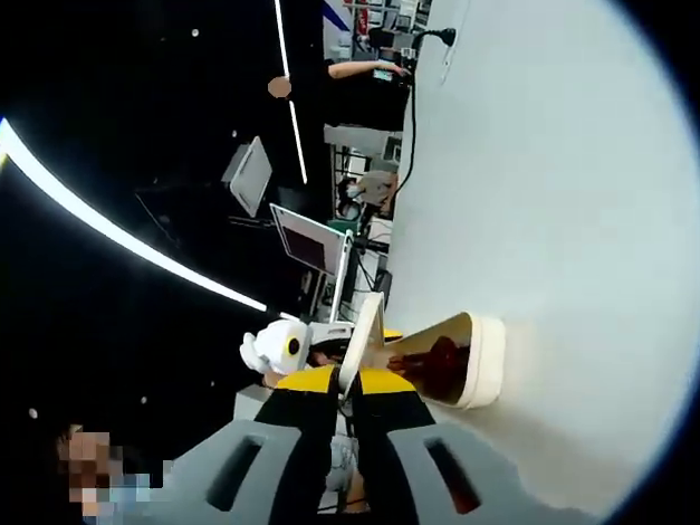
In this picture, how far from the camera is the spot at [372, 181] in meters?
2.32
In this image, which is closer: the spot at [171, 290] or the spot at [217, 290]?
spot at [171, 290]
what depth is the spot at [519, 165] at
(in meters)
0.11
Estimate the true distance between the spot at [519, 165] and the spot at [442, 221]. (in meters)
0.15
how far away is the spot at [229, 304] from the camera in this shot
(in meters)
3.43
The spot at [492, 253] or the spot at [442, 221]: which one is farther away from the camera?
spot at [442, 221]
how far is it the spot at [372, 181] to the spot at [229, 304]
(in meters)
2.88
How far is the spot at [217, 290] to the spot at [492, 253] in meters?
3.34
